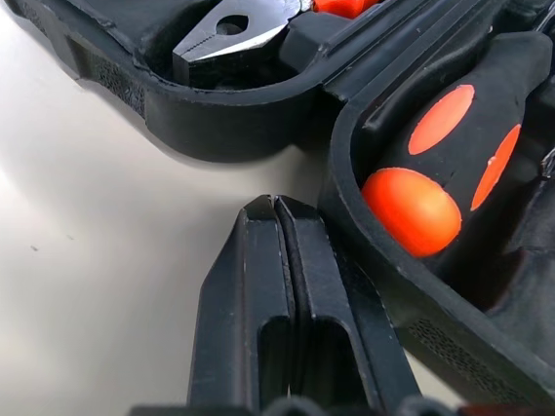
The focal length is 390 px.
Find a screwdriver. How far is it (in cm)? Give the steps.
Position in the image: (441, 169)
Opposite edges: (430, 104), (505, 166)
Size in pixels = √((505 - 430)² + (166 - 104)²) = 97 px
Actual size ≈ 2.2 cm
Depth = focal length × actual size / size in pixels = 390 × 2.2 / 97 = 8.8 cm
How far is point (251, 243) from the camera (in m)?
0.07
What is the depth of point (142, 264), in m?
0.09
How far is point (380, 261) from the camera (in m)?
0.07
